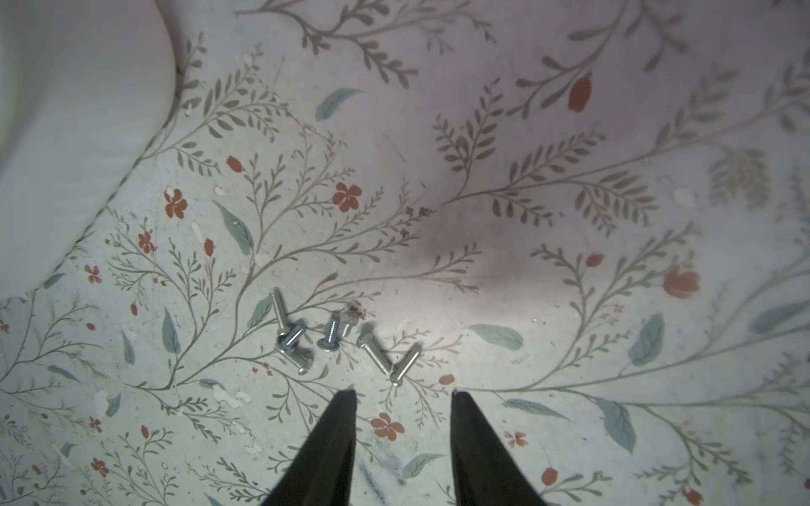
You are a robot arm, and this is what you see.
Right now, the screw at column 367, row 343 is 5.4 cm from the gripper tips.
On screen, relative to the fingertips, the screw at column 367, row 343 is higher.
